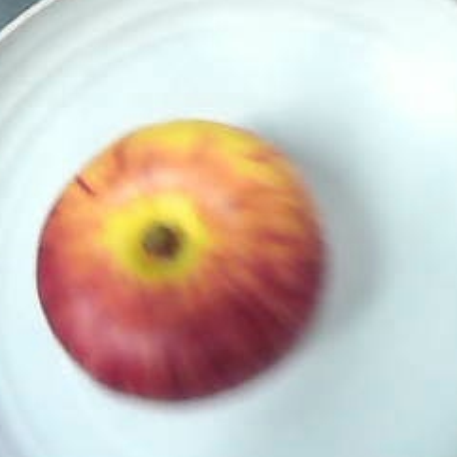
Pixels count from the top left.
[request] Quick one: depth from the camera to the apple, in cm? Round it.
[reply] 19
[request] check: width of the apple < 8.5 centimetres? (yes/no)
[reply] Yes.
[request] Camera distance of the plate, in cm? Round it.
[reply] 24
